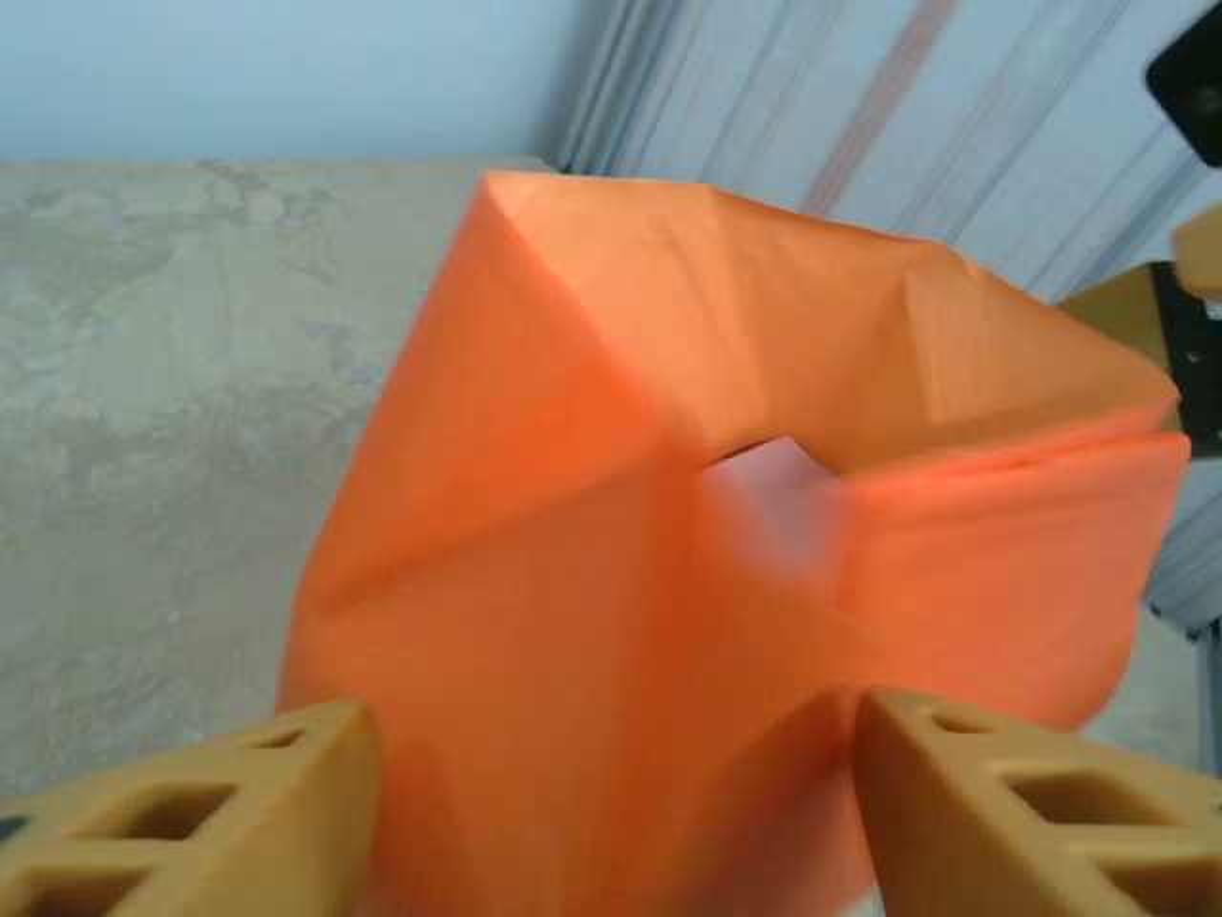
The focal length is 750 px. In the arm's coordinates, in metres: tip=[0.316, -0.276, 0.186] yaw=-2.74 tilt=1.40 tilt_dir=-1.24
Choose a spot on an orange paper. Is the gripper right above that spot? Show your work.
Orange paper: pixel (608, 692)
Going straight down, the gripper lands at: (609, 725)
Error right in the image ≈ -0.004 m
Error up in the image ≈ -0.003 m
Image right, in the arm's axes = (cos(yaw), sin(yaw)) = (cos(-2.74), sin(-2.74)) = (-0.920, -0.391)
Image up, in the arm's axes = (-sin(yaw), cos(yaw)) = (0.391, -0.920)
Move = error right · image right + error up · image up = -0.004 · (-0.920, -0.391) + (-0.003) · (0.391, -0.920) = (0.003, 0.004) m
New position = tip + move = (0.316, -0.276) + (0.003, 0.004) = (0.319, -0.272) m
Distance to move = √(0.003² + 0.004²) = 0.005 m
Lined up (within 0.02 m)? 0.005 < 0.02, so yes
